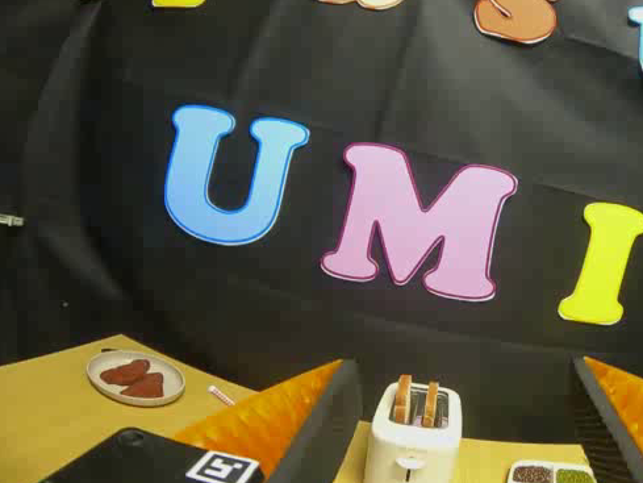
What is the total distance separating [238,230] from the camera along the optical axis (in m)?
0.888

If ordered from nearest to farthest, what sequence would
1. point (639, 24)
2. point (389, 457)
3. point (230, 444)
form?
point (230, 444), point (389, 457), point (639, 24)

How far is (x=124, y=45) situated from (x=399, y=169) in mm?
860

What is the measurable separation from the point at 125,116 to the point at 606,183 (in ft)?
3.699

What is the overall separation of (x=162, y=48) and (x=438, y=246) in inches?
34.13

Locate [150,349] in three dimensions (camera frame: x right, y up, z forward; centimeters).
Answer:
(-44.2, -30.4, 98.2)

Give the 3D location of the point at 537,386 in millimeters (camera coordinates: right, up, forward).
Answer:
(408, -356, 758)

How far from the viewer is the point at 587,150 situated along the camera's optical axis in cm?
71.8

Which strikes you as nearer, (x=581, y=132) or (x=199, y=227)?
(x=581, y=132)

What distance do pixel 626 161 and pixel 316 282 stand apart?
0.695m

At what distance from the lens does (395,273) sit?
2.653 feet

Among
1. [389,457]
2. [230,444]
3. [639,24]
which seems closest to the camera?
[230,444]

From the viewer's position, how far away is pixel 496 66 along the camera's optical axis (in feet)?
2.479

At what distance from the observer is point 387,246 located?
0.810 m

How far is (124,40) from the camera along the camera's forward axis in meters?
0.983

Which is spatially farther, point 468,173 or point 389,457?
point 468,173

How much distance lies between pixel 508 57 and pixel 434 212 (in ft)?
1.339

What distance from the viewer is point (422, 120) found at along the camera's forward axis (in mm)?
792

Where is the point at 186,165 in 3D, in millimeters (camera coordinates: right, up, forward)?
(-311, 178, 919)

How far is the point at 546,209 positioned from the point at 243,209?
606 millimetres

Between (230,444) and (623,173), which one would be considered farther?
(623,173)

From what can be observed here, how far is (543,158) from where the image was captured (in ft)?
2.426

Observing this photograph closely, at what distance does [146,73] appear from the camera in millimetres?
957
